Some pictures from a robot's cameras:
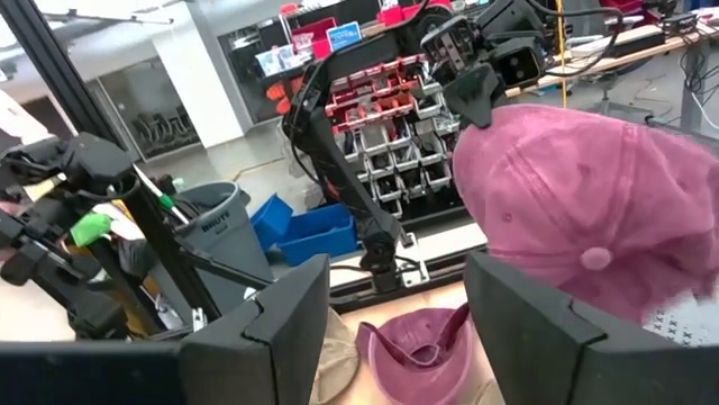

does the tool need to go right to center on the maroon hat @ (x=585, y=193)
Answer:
yes
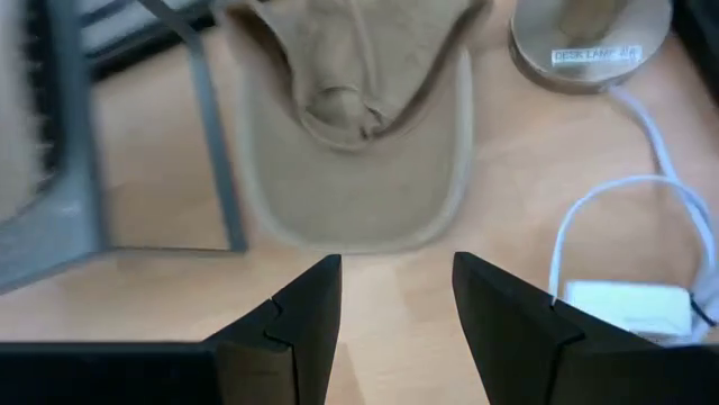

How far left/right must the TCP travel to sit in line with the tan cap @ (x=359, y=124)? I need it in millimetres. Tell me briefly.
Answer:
13 millimeters left, roughly.
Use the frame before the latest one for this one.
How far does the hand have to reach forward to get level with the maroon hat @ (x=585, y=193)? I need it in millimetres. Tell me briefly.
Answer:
About 143 millimeters along the axis.
